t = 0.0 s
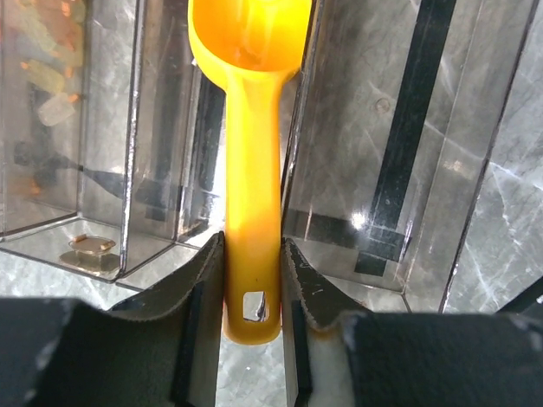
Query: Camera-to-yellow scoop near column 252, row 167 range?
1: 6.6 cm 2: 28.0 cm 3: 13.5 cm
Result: 3
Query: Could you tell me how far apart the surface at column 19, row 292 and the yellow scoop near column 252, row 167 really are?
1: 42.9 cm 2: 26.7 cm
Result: 2
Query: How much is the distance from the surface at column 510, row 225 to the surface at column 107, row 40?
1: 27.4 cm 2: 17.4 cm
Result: 1
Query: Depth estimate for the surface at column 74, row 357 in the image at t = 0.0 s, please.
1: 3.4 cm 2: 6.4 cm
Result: 1
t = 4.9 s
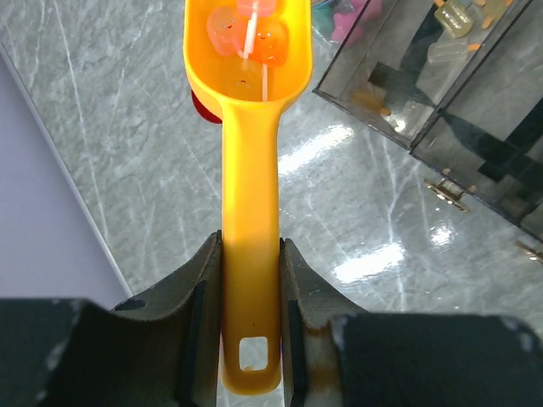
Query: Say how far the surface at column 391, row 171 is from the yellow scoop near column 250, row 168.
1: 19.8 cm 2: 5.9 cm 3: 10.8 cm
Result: 1
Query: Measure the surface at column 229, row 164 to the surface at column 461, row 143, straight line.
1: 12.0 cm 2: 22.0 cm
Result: 2
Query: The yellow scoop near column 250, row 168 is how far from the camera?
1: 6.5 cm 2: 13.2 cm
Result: 2
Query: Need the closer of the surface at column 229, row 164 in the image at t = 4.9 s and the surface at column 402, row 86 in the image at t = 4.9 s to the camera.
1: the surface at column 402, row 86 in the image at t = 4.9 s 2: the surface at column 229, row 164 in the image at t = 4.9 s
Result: 2
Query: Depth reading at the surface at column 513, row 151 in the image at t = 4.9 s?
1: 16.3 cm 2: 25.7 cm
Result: 2
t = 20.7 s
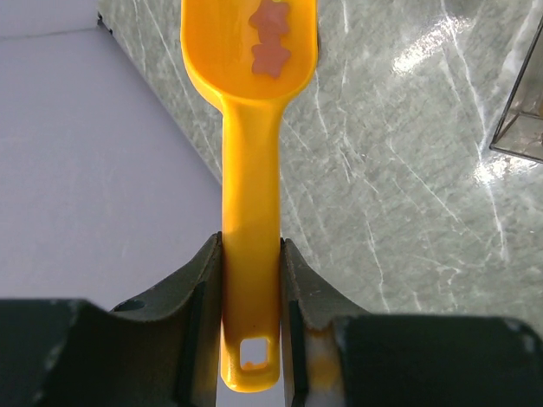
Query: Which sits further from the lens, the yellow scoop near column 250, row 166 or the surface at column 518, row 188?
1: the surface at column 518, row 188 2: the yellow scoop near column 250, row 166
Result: 1
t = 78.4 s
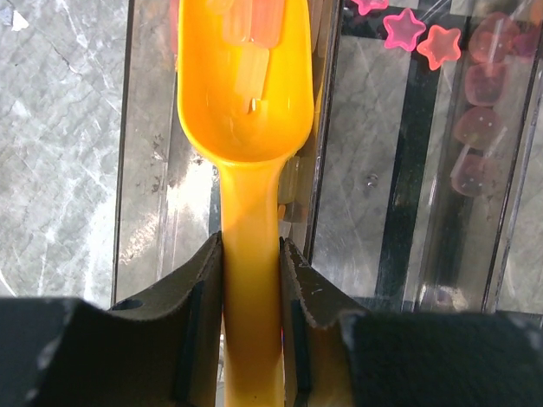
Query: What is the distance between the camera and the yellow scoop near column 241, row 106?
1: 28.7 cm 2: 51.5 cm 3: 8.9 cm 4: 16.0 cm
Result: 4
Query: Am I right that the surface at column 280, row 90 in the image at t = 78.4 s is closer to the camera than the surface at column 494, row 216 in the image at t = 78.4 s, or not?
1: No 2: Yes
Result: 2
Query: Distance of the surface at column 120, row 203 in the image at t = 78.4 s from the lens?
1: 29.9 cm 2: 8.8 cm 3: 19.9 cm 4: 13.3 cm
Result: 3
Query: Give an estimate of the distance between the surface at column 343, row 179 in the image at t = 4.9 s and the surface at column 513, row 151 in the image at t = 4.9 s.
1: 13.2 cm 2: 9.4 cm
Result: 1
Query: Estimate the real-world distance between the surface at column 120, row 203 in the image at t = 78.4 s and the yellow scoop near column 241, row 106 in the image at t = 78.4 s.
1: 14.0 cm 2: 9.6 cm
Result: 2
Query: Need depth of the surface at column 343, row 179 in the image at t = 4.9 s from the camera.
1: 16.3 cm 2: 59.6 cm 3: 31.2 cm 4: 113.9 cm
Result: 3
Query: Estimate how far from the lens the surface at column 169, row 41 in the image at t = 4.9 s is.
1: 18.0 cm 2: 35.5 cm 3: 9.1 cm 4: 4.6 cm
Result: 2
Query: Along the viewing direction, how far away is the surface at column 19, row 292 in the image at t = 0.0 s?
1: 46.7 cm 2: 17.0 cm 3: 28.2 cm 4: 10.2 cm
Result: 3
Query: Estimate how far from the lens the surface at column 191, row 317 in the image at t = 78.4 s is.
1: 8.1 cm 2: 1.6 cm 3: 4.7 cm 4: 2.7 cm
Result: 1
